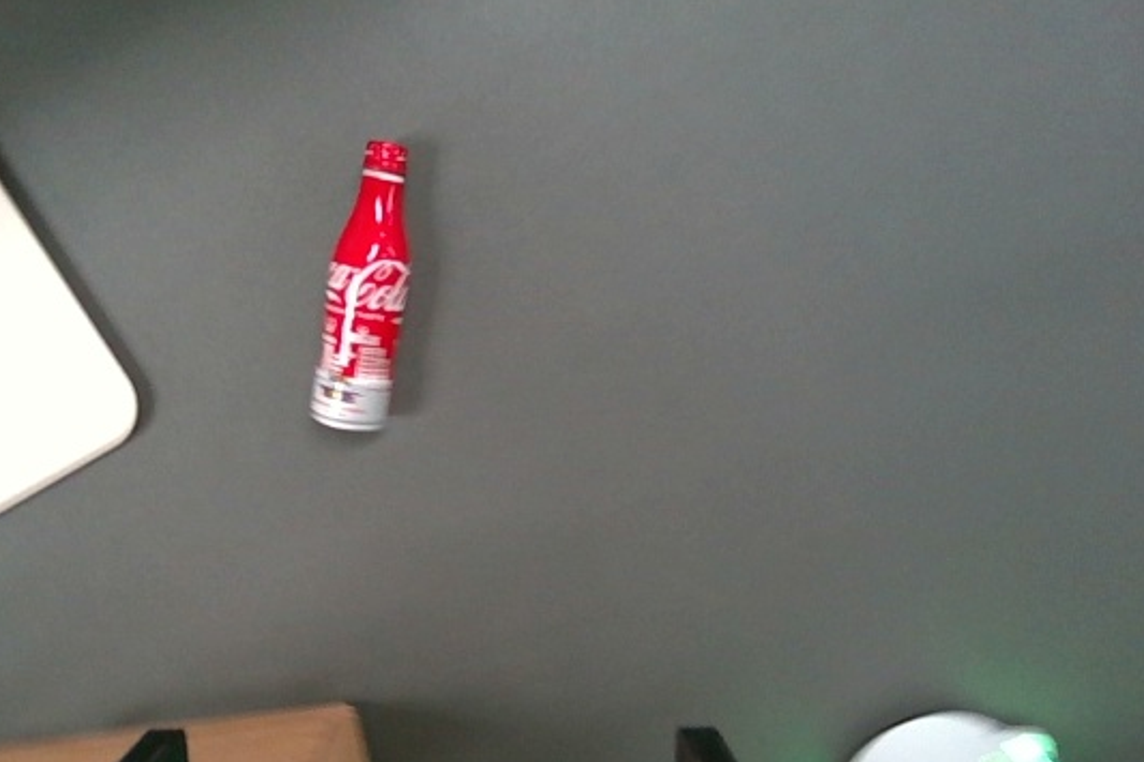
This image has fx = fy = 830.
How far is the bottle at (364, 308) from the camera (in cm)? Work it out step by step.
True size ≈ 18.4 cm
Endpoints: (348, 427), (387, 142)
Size in pixels = √((387 − 348)² + (427 − 142)²) = 288 px
Depth = focal length × true size ÷ size in pixels = 830 × 18.4 ÷ 288 = 53.0 cm
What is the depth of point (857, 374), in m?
0.593
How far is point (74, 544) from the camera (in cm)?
62.7
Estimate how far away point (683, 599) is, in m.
0.639
